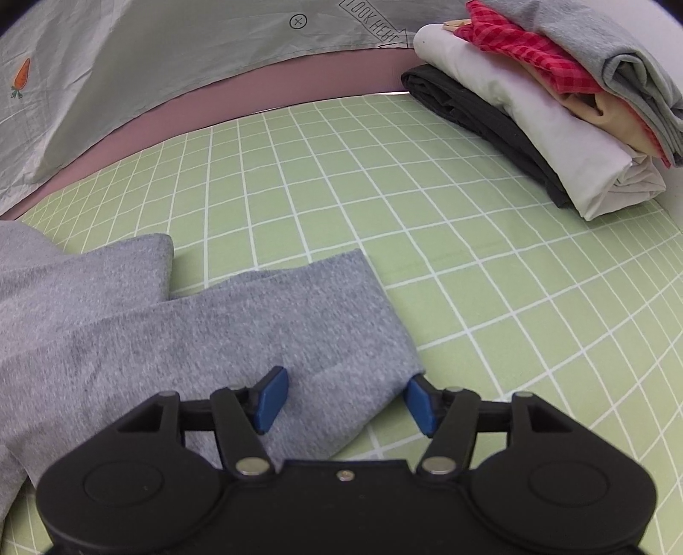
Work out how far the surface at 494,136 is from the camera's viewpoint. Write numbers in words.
thirty-one centimetres

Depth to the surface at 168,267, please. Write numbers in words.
eighteen centimetres

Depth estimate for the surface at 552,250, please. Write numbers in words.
twenty-three centimetres

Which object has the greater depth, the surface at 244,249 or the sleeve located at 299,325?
the surface at 244,249

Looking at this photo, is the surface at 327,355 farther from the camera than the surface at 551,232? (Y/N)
N

